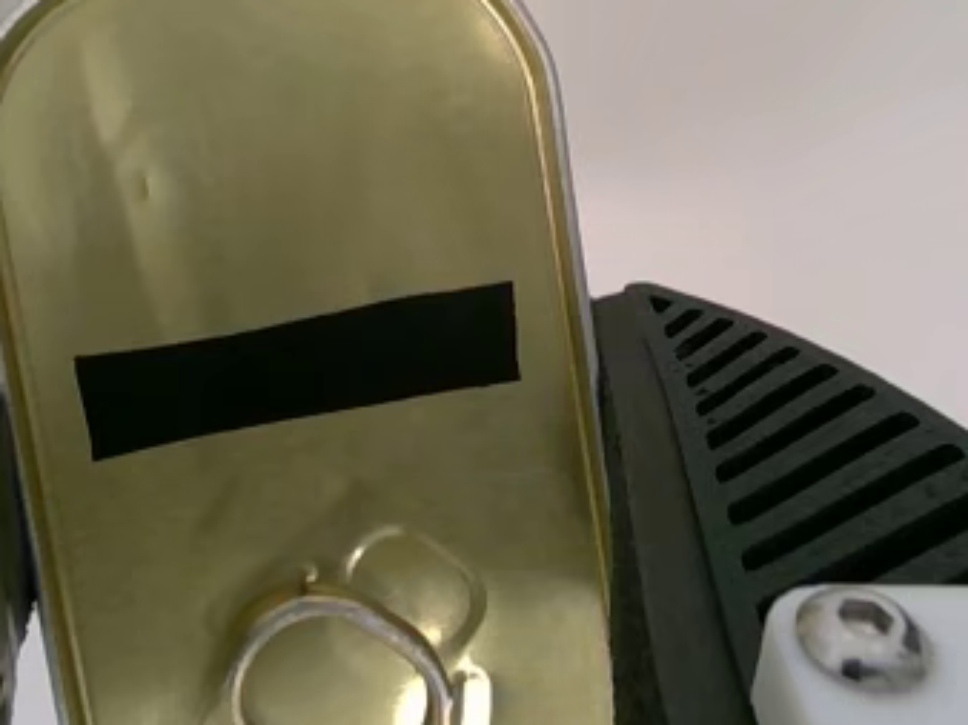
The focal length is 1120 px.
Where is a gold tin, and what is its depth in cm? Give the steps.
Pixel: (264, 167)
Edge pixels: (25, 479), (591, 394)
Apparent size = sqrt((591 - 25)**2 + (479 - 394)**2) = 572 px
Real size ~ 5.4 cm
Distance = focal length * real size / apparent size = 1120 * 5.4 / 572 = 10.6 cm
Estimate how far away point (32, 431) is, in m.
0.10
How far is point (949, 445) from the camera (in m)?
0.09
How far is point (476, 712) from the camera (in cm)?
10.9
